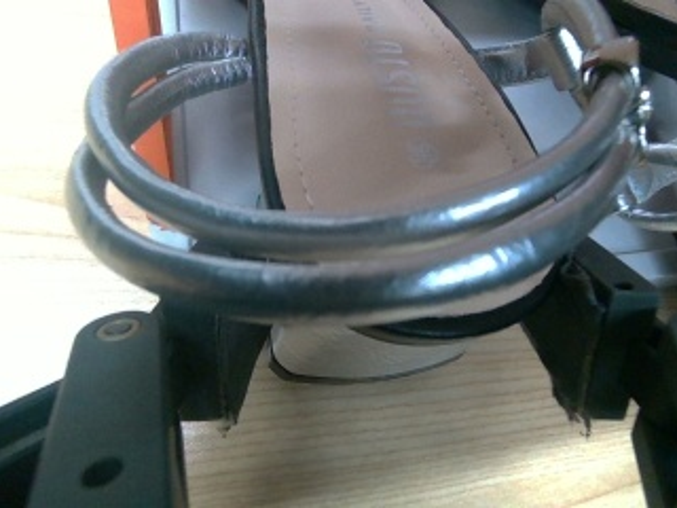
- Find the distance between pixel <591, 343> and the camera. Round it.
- ~7 centimeters
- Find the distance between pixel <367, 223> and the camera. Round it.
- ~5 centimeters
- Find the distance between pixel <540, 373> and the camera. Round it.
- ~13 centimeters
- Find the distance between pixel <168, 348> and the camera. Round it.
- ~7 centimeters
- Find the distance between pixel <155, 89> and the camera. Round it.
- ~8 centimeters
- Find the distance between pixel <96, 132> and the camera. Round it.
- ~7 centimeters
